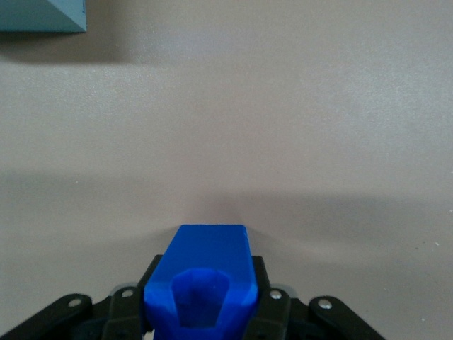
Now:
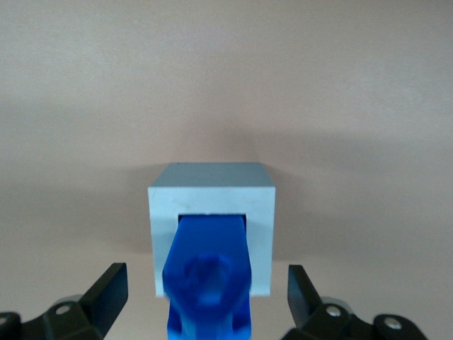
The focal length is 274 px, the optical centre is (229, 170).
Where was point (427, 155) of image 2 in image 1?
out of view
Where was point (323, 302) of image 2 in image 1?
on the gripper
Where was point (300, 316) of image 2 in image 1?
on the gripper
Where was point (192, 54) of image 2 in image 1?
out of view
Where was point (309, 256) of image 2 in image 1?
[183, 56]
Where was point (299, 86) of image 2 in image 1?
out of view
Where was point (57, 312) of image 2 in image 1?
on the gripper
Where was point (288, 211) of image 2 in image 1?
out of view
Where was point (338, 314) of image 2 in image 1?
on the gripper
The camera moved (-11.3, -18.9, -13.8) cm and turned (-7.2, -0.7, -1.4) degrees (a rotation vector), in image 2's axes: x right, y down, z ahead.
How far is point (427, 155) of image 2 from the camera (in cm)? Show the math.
Match in image 1: out of view, so can't triangulate
Depth ≈ 27.6 cm
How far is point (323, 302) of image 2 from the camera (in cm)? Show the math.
Match in image 1: it moves with the camera, so can't triangulate
Depth ≈ 10.3 cm
